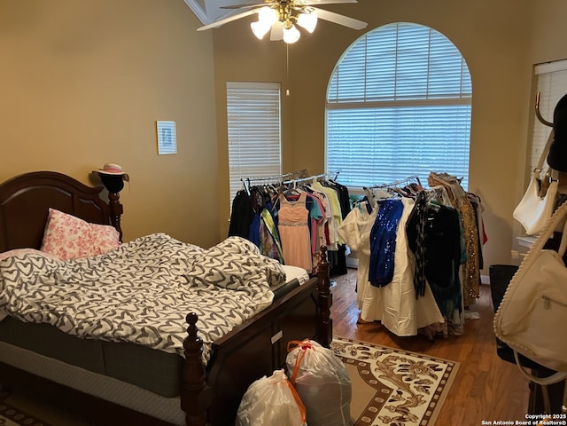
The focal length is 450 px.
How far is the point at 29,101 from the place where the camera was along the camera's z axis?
3342 mm

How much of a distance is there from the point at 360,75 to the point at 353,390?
3574mm

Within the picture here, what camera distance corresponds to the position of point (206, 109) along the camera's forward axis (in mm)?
5016

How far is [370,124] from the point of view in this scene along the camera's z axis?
523cm

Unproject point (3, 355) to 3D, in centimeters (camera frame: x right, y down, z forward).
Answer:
(-160, 81, 260)

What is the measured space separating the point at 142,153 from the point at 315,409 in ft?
9.70

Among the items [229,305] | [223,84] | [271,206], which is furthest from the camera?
[223,84]

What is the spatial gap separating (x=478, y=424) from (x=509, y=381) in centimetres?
57

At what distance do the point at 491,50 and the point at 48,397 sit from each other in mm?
4543

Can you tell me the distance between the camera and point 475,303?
4.11 meters

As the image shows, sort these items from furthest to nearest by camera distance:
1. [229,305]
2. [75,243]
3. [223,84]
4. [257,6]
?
1. [223,84]
2. [75,243]
3. [257,6]
4. [229,305]

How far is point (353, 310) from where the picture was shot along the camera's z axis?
4.11 metres

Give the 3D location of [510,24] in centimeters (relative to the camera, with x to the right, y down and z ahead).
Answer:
(211, -175, 422)

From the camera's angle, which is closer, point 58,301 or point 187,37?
point 58,301

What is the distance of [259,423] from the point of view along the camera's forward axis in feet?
6.43

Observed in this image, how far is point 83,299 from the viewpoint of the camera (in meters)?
2.45

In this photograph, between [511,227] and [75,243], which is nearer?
[75,243]

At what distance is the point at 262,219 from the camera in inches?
165

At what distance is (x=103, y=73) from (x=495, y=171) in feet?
12.3

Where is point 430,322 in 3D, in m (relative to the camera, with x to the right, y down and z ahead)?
(1.09, 0.81, 3.37)

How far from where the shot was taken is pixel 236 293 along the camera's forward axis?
8.32 ft

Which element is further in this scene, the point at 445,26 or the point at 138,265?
the point at 445,26

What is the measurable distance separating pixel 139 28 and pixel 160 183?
143cm
